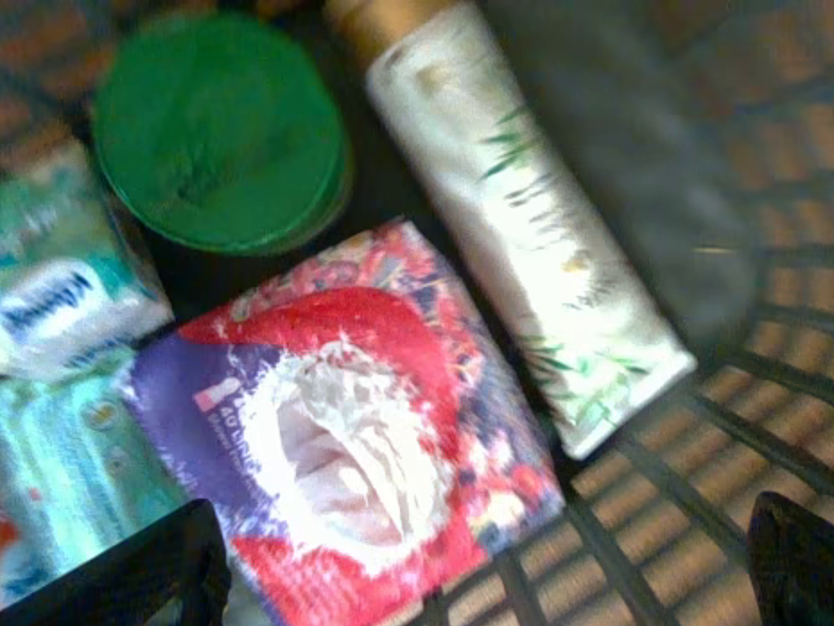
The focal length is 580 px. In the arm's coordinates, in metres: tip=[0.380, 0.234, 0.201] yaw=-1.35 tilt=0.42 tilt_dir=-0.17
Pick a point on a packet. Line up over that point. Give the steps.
Packet: at (330, 406)
Going straight down, the gripper lands at: (434, 396)
Offset right in the picture ≈ -0.035 m
Offset up in the picture ≈ -0.001 m
Picture right, in the arm's axes = (cos(yaw), sin(yaw)) = (cos(-1.35), sin(-1.35)) = (0.219, -0.976)
Picture up, in the arm's axes = (-sin(yaw), cos(yaw)) = (0.976, 0.219)
Move = offset right * picture right + offset up * picture up = -0.035 * (0.219, -0.976) + (-0.001) * (0.976, 0.219) = (-0.009, 0.034) m
New position = tip + move = (0.380, 0.234) + (-0.009, 0.034) = (0.371, 0.268) m
Distance to move = sqrt((-0.009)^2 + 0.034^2) = 0.035 m
Lined up before moving (within 0.02 m)? 0.035 >= 0.02, so no
